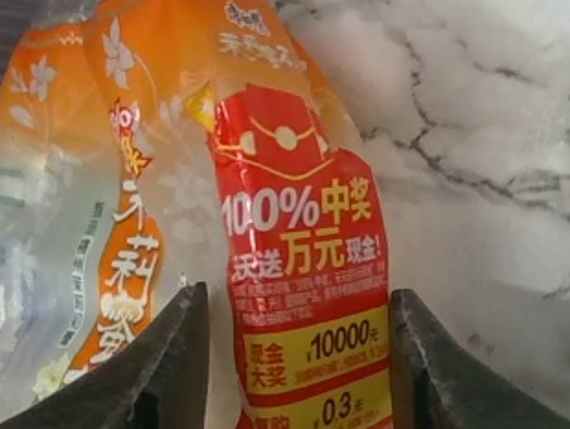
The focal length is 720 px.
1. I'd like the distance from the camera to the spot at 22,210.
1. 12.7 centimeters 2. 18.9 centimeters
2
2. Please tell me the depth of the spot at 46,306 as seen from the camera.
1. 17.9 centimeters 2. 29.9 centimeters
1
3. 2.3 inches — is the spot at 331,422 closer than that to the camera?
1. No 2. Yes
1
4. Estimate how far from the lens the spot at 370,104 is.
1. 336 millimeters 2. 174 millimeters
2
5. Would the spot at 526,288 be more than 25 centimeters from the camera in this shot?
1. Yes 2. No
2
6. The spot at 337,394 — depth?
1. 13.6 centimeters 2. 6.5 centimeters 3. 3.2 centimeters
1
